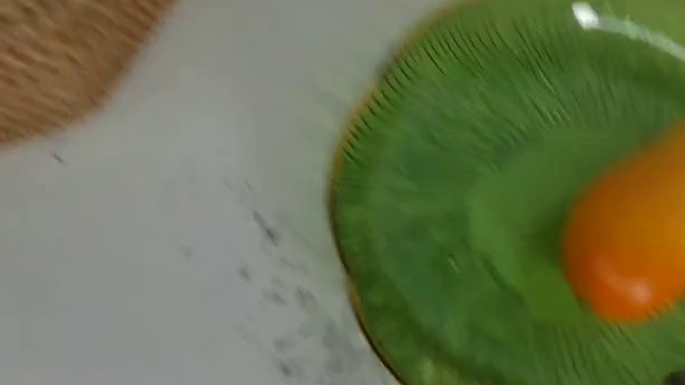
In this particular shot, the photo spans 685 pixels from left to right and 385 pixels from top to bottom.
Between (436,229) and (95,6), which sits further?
(436,229)

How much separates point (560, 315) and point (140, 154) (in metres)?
0.208

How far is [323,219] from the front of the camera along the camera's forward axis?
0.470 m

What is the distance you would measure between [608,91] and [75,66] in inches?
9.88

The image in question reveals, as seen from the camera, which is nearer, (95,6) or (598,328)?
(95,6)

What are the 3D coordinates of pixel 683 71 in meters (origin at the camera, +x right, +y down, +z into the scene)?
(0.162, -0.057, 0.485)

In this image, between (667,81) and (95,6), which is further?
(667,81)

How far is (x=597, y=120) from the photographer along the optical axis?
49.2 cm

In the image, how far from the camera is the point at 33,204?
1.488ft

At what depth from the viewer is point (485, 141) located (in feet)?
1.586

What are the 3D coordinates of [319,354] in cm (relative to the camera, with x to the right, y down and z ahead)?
(-1.0, 7.2, 44.9)

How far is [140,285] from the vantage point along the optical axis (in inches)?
17.63

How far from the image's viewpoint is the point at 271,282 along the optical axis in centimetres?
45.7

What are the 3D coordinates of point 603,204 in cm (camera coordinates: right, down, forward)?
(11.3, 0.5, 44.1)

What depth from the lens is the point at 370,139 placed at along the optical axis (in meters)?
0.469

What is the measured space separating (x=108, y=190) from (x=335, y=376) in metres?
0.134

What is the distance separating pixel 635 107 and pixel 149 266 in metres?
0.243

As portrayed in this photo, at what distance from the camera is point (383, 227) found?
0.455 m

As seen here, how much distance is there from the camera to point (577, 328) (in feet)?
1.516

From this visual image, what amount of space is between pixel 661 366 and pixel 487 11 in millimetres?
186

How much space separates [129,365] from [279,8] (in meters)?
0.191
